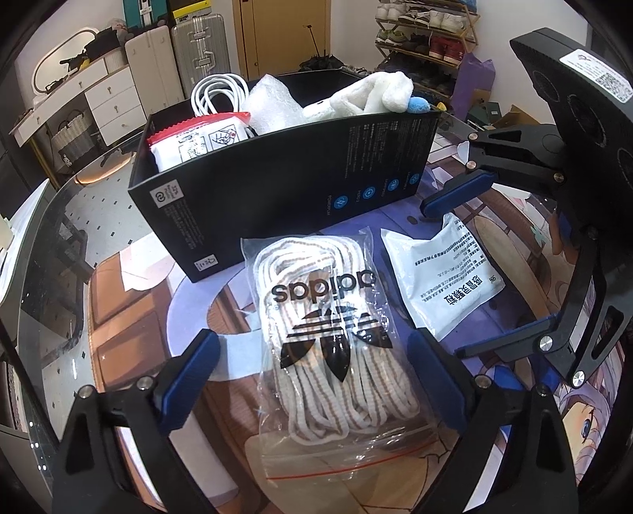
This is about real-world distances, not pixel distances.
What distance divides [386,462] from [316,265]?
0.336 ft

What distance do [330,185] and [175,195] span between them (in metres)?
0.081

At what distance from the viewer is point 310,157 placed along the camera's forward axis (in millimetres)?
109

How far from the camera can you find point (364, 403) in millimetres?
87

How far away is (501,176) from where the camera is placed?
0.332 ft

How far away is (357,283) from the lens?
4.15 inches

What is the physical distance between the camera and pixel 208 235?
0.376 ft

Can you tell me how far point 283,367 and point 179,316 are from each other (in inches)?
2.92

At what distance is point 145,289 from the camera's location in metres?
0.130

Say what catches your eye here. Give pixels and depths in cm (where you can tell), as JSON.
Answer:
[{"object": "white plush toy", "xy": [368, 95], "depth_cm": 11.4}, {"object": "sachet", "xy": [443, 273], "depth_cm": 12.8}, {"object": "black box", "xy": [285, 198], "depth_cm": 12.2}, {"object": "red-edged white pack", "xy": [198, 140], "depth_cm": 10.0}, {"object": "white cable", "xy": [216, 89]}, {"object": "glass table", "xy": [52, 253]}]

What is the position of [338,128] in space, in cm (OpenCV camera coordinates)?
(1.1, -6.4, 10.2)

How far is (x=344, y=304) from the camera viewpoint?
0.101 metres

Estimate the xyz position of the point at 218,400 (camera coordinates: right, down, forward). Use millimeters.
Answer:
(-47, 67, 98)

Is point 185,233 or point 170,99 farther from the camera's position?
point 170,99

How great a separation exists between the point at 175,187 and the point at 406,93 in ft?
0.405

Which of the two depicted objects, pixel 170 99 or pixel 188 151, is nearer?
pixel 188 151

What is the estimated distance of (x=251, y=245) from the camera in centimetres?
13.2
